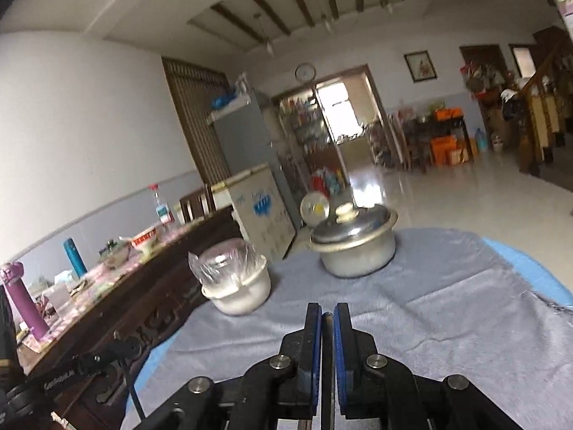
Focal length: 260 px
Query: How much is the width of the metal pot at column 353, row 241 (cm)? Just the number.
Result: 19.1
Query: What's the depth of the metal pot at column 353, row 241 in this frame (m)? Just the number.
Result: 0.528
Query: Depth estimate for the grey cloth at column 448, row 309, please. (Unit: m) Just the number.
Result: 0.383
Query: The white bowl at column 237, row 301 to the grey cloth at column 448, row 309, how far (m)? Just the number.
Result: 0.442
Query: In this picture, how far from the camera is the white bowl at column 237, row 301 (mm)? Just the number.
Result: 568
